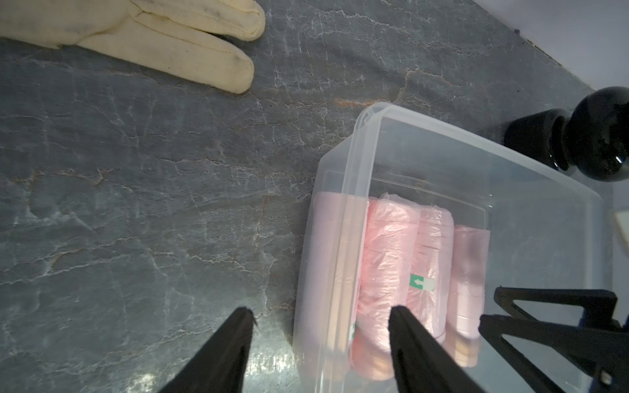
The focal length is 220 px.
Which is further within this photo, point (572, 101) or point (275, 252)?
point (572, 101)

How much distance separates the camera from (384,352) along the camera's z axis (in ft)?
0.544

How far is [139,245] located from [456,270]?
0.851 ft

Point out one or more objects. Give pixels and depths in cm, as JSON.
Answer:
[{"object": "cream glove", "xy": [163, 37], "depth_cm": 15.2}]

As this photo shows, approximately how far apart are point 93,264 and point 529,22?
0.618 metres

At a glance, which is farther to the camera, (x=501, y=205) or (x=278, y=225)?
(x=501, y=205)

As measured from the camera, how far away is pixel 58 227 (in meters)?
0.136

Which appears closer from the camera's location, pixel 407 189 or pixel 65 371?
pixel 65 371

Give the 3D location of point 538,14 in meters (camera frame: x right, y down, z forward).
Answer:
(0.350, -0.266, 0.346)

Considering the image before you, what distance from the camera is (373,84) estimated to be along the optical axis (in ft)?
0.763

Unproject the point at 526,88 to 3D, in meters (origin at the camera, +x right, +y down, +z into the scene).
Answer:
(0.335, -0.158, 0.350)

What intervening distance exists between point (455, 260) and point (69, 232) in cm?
29.5

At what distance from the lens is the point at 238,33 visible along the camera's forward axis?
0.553 ft

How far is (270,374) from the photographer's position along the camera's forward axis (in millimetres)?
185

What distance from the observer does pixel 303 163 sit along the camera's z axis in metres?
0.200

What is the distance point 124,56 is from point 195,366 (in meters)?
0.180

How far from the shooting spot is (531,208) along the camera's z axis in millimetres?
343

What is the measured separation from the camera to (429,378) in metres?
0.064
